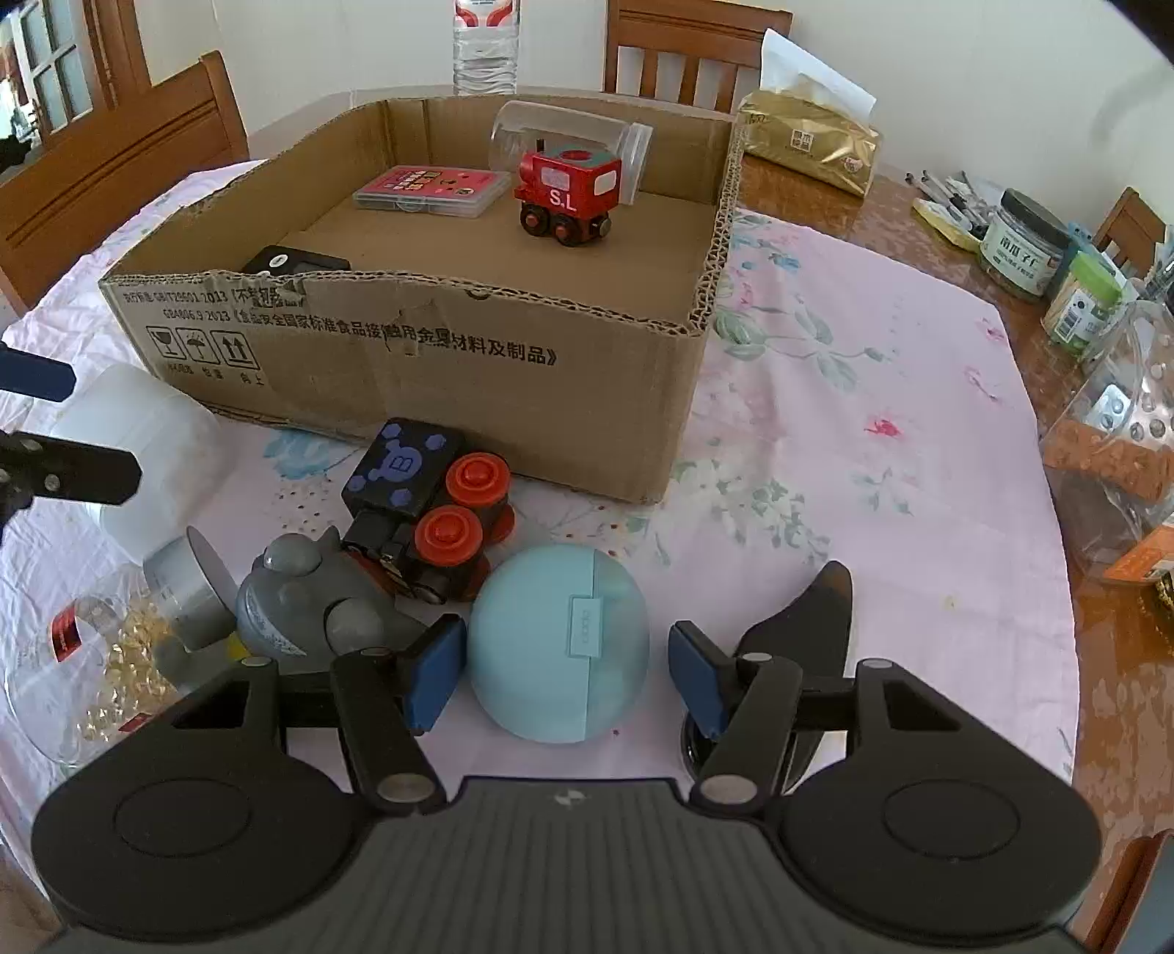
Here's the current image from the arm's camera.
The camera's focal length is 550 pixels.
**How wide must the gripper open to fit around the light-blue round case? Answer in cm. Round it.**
about 5 centimeters

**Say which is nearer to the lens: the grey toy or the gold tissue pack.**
the grey toy

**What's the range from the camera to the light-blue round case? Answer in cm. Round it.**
about 13 centimeters

